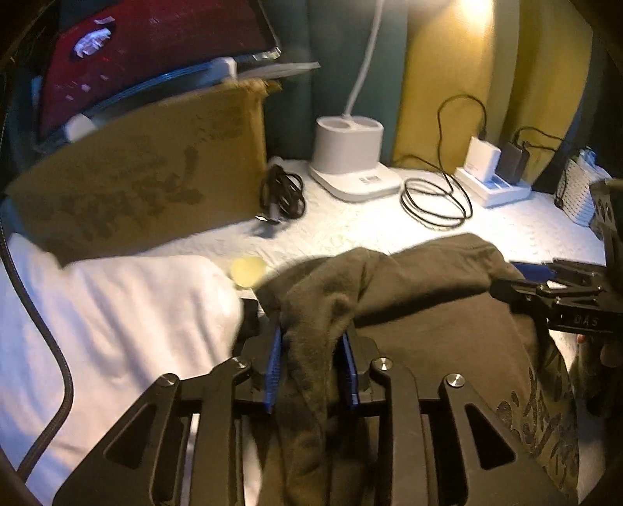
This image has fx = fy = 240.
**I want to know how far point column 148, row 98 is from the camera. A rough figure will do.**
about 5 inches

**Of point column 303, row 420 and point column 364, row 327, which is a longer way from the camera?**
point column 364, row 327

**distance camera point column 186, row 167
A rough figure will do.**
about 7 inches

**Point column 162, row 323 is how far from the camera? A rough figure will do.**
about 4 inches

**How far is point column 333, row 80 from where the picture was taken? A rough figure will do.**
about 9 inches

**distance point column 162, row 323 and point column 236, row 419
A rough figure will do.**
about 3 inches

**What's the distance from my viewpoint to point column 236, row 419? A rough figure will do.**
about 2 inches

